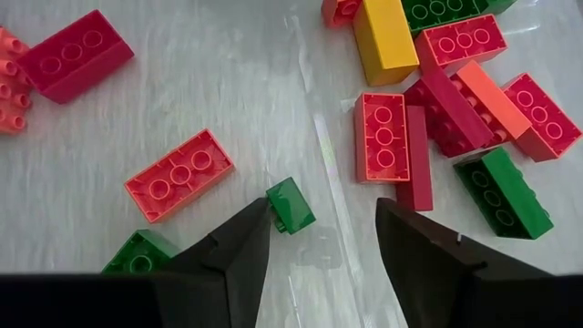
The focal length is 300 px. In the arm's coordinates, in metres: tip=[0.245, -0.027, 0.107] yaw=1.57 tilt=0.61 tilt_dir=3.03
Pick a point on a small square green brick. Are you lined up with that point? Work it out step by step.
Small square green brick: at (290, 205)
Where the gripper would land if it went straight down: (299, 223)
Error right in the picture: about -0.006 m
Error up in the picture: about 0.011 m
Picture right, in the arm's axes = (cos(yaw), sin(yaw)) = (cos(1.57), sin(1.57)) = (0.001, 1.000)
Picture up, in the arm's axes = (-sin(yaw), cos(yaw)) = (-1.000, 0.001)
Move = error right * picture right + error up * picture up = -0.006 * (0.001, 1.000) + 0.011 * (-1.000, 0.001) = (-0.011, -0.006) m
New position = tip + move = (0.245, -0.027) + (-0.011, -0.006) = (0.234, -0.033) m
Length of the move = sqrt((-0.011)^2 + (-0.006)^2) = 0.013 m
Lined up (within 0.02 m)? 0.013 < 0.02, so yes
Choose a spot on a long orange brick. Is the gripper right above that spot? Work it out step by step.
Long orange brick: at (179, 173)
Where the gripper would land if it went straight down: (299, 223)
Error right in the picture: about -0.078 m
Error up in the picture: about 0.033 m
Picture right, in the arm's axes = (cos(yaw), sin(yaw)) = (cos(1.57), sin(1.57)) = (0.001, 1.000)
Picture up, in the arm's axes = (-sin(yaw), cos(yaw)) = (-1.000, 0.001)
Move = error right * picture right + error up * picture up = -0.078 * (0.001, 1.000) + 0.033 * (-1.000, 0.001) = (-0.033, -0.078) m
New position = tip + move = (0.245, -0.027) + (-0.033, -0.078) = (0.212, -0.105) m
Length of the move = sqrt((-0.033)^2 + (-0.078)^2) = 0.085 m
Lined up (within 0.02 m)? 0.085 >= 0.02, so no
